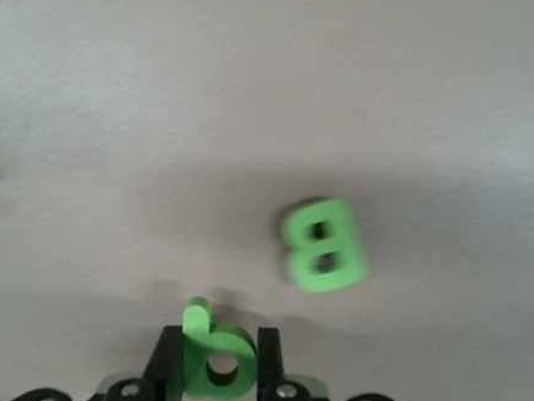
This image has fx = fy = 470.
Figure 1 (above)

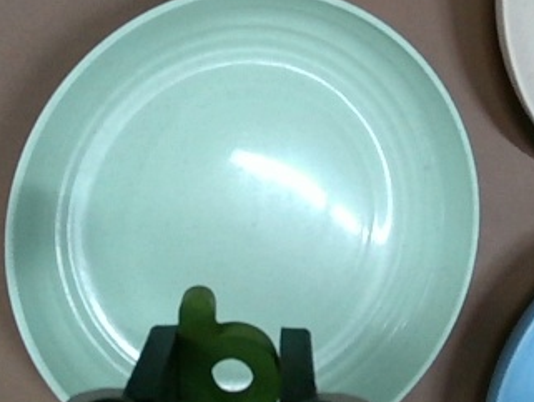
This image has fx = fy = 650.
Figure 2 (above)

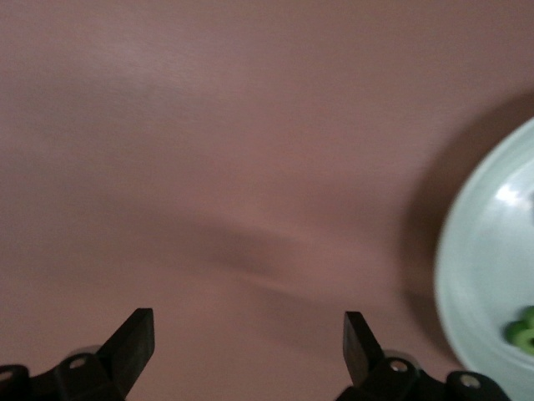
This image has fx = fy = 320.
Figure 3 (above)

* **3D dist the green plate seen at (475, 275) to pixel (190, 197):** 188 millimetres.
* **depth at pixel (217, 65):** 197 millimetres.
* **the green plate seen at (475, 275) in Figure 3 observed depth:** 201 millimetres.
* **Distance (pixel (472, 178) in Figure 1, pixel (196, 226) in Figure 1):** 103 millimetres.
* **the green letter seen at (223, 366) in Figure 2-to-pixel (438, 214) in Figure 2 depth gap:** 129 millimetres.
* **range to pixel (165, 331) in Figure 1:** 157 millimetres.
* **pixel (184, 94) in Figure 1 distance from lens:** 168 millimetres.
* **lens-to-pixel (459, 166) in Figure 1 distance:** 175 millimetres.
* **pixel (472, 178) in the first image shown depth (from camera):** 176 millimetres.
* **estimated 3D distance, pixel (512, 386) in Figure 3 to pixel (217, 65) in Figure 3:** 271 millimetres.
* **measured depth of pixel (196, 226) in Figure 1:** 174 millimetres.
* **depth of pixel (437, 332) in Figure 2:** 296 millimetres.
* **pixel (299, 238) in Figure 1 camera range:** 167 millimetres.
